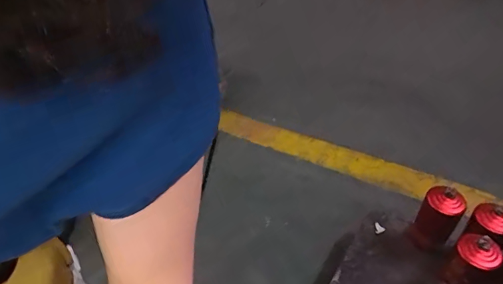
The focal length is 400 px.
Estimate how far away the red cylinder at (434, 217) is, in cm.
92.7
